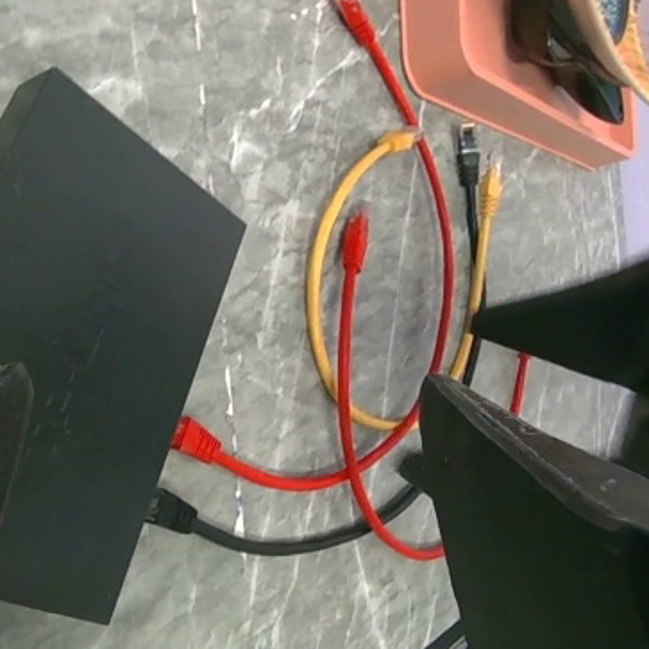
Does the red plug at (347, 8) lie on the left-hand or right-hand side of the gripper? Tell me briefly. I'm going with right.
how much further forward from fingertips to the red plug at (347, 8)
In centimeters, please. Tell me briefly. Close to 28.5 cm.
